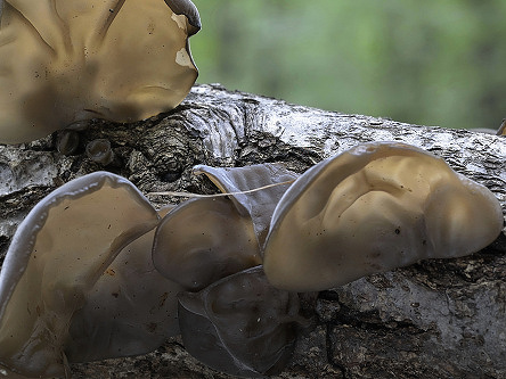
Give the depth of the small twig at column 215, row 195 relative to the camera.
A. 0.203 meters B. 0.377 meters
A. 0.203 meters
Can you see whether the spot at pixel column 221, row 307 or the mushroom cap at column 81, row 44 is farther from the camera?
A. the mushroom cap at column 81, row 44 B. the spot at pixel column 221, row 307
A. the mushroom cap at column 81, row 44
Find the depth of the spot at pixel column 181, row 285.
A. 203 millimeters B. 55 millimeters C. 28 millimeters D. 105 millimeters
A. 203 millimeters
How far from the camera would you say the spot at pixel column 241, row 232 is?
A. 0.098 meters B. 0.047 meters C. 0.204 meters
C. 0.204 meters
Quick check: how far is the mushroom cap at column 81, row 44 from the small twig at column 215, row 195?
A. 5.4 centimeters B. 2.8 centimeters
A. 5.4 centimeters
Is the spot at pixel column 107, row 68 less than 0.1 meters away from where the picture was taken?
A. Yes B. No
B. No
